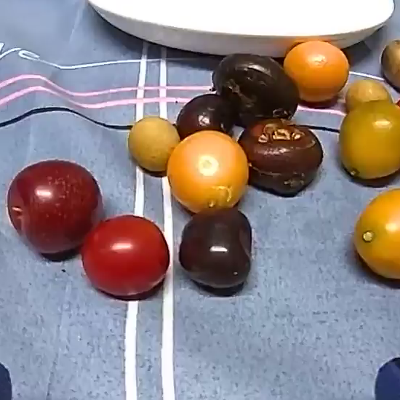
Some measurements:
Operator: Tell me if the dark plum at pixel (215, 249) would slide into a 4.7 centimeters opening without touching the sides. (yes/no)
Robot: Yes
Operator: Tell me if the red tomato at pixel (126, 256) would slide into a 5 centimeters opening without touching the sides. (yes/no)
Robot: Yes
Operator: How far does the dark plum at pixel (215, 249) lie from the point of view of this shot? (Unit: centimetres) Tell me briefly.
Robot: 16.3 centimeters or so.
